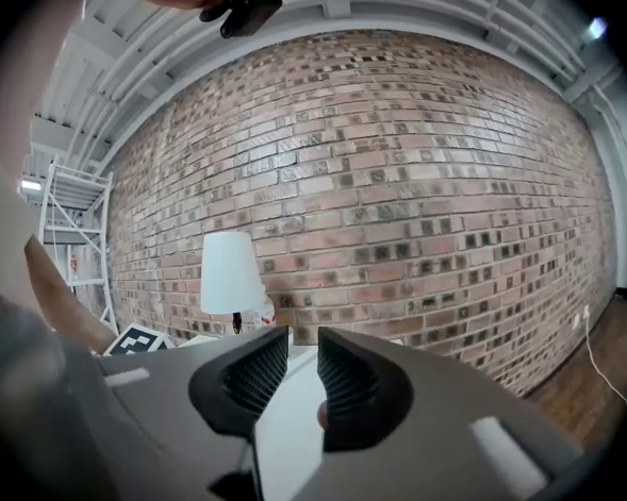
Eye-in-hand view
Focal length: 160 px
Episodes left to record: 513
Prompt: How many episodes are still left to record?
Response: There are 513 episodes left to record.

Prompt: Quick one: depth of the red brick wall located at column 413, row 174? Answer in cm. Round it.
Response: 43 centimeters

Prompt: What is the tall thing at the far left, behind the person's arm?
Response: It is a white metal frame that looks like scaffolding or shelving.

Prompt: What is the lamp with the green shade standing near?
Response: The lampshade is white, not green; it's near a brick wall.

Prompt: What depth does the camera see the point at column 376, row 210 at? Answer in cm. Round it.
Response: 46 centimeters

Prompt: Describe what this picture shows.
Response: A wide-angle view past a gripper's two black fingers shows a white-shaded lamp in front of a large brick wall, with part of a person at the left and white pipes overhead.

